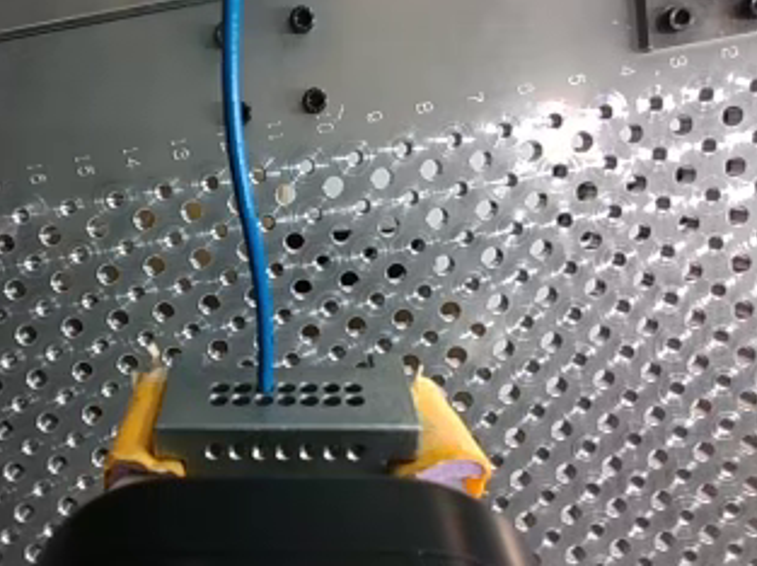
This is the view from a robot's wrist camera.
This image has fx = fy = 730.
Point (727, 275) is 0.0 centimetres above the tabletop.
